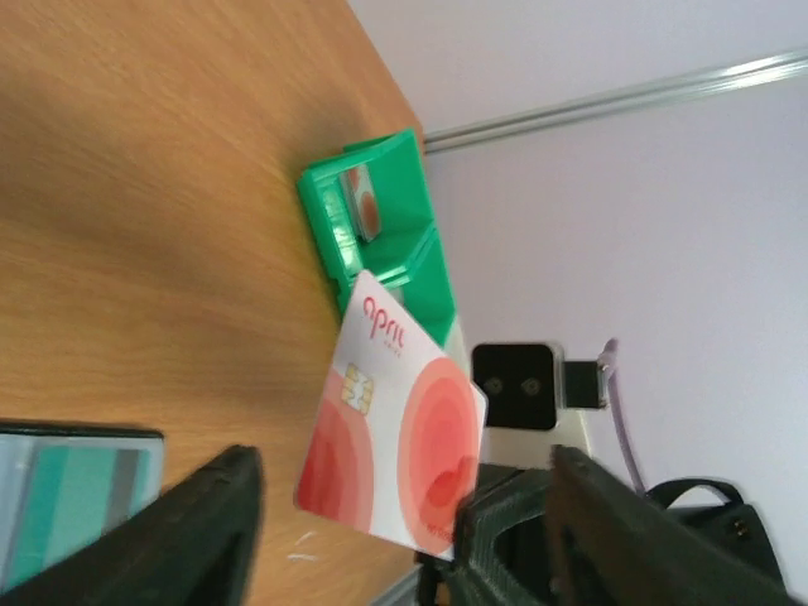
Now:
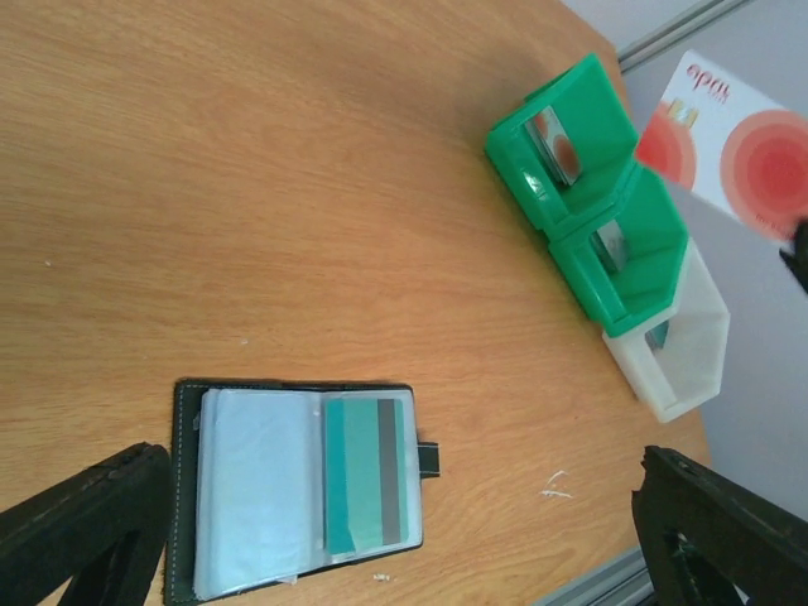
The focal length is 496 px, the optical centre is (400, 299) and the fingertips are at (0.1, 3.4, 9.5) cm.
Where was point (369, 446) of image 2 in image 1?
[92, 510]
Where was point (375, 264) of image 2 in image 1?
[149, 280]
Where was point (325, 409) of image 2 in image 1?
[37, 460]
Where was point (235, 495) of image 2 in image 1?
out of view
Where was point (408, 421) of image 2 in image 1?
[153, 477]
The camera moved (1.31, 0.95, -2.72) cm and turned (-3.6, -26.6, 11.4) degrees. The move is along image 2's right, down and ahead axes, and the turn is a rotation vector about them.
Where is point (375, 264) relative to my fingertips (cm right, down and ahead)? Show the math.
Match in image 1: (149, 280)
Lens distortion: small, but the shift is too small to rely on once the turn is undone
Estimated depth ≈ 35.3 cm
Right of the camera = (x - centre x) × depth / focal length = (375 - 400) × 35.3 / 496 = -1.8 cm
Down from the camera = (y - centre y) × depth / focal length = (264 - 299) × 35.3 / 496 = -2.5 cm
From the fingertips = (right, down, depth) - fingertips = (-1.8, -2.5, 35.3) - (0.1, 3.4, 9.5) = (-1.9, -5.9, 25.8) cm
If I closed now, would that point be between the fingertips? no
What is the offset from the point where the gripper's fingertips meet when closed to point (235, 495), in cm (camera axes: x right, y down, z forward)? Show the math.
Match in image 1: out of view, so can't triangulate
Estimated depth ≈ 24.3 cm
Right of the camera = (x - centre x) × depth / focal length = (235 - 400) × 24.3 / 496 = -8.1 cm
Down from the camera = (y - centre y) × depth / focal length = (495 - 299) × 24.3 / 496 = 9.6 cm
From the fingertips = (right, down, depth) - fingertips = (-8.1, 9.6, 24.3) - (0.1, 3.4, 9.5) = (-8.2, 6.2, 14.8) cm
If I closed now, would that point be between the fingertips? no
